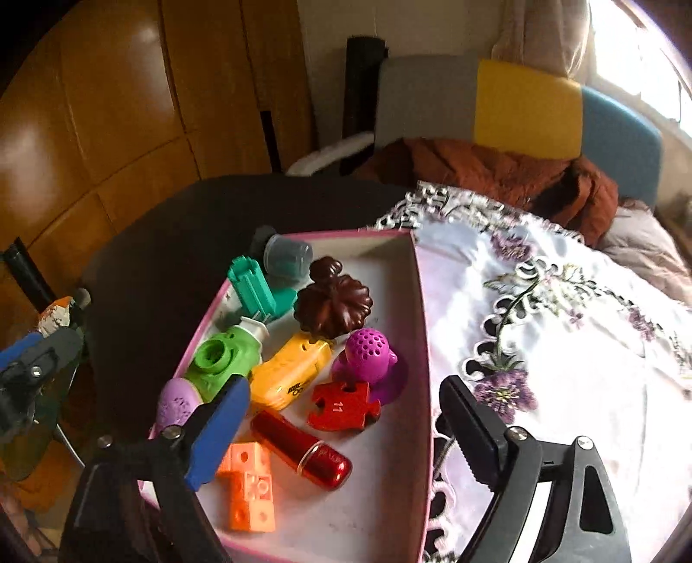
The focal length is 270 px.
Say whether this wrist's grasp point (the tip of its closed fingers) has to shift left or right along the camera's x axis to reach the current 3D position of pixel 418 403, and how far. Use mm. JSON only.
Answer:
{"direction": "right", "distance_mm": 49}

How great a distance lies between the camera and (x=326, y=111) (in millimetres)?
1158

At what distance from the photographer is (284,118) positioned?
1036 millimetres

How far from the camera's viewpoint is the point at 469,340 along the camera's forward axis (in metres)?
0.211

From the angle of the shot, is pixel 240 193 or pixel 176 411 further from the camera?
pixel 240 193

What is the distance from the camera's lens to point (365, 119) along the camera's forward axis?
90.0cm

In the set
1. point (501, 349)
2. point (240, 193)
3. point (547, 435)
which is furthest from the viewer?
point (240, 193)

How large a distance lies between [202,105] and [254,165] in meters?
0.386

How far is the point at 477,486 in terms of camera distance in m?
0.126

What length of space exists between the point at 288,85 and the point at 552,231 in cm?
129.4

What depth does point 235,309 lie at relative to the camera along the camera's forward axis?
260mm

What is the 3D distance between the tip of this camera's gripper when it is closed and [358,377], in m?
0.046

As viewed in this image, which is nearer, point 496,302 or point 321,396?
point 321,396

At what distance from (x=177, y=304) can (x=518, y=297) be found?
0.393 metres

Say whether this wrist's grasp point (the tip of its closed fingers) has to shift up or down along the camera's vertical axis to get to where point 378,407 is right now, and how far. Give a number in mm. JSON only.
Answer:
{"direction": "down", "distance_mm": 32}

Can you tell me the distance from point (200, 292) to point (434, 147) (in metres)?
0.696

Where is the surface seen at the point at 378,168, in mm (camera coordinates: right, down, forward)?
(104, -412, 738)

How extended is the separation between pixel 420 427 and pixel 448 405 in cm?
7.0

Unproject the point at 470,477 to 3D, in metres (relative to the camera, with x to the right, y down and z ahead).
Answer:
(0.082, 0.114, 0.131)

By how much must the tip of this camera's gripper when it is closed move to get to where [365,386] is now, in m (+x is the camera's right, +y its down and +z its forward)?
(0.013, 0.019, 0.042)

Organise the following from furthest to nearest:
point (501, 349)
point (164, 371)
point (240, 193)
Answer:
point (240, 193) > point (164, 371) > point (501, 349)

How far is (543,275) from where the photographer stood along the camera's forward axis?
0.252m

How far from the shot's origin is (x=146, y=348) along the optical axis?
0.241 m

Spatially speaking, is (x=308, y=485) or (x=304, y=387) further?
(x=304, y=387)

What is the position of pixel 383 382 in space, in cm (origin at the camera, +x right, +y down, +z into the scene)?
(2.8, 5.8, 18.7)

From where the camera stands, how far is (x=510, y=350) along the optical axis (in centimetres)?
19.3

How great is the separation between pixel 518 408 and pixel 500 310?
10.2 centimetres
